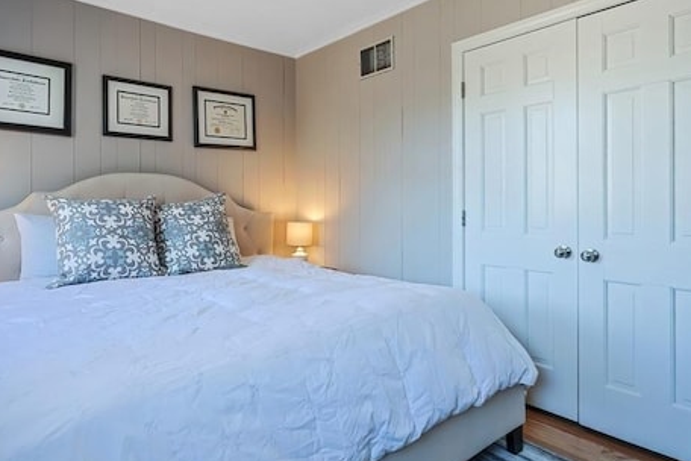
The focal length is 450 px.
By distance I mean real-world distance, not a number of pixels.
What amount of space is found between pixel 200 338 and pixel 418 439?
2.69 feet

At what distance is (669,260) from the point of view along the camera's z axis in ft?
6.75

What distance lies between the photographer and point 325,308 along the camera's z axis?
1.66 meters

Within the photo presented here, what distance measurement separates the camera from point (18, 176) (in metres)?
2.66

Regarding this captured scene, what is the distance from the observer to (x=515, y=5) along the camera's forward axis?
248 centimetres

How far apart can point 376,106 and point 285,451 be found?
263 cm

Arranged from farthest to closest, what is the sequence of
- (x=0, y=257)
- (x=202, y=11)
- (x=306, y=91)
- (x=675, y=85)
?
(x=306, y=91) > (x=202, y=11) > (x=0, y=257) > (x=675, y=85)

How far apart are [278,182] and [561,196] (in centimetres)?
236

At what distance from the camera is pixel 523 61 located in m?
2.46

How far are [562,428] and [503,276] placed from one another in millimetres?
794

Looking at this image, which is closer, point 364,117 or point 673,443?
point 673,443

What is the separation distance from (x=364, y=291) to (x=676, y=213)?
1.40 m

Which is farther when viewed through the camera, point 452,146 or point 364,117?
point 364,117

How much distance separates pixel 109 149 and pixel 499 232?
261 cm

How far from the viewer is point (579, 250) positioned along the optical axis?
2323 millimetres

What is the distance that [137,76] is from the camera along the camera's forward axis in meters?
3.11

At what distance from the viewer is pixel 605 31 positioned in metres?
2.16

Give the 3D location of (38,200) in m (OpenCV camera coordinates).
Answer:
(-1.86, -0.18, 2.63)

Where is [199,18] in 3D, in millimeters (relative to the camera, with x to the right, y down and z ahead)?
(-1083, -1563, 3176)

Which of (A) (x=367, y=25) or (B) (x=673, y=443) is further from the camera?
(A) (x=367, y=25)

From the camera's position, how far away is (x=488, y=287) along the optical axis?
2727 millimetres

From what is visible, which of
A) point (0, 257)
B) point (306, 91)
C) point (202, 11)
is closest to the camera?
point (0, 257)

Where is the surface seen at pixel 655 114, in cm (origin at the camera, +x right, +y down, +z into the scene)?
(137, -52, 204)
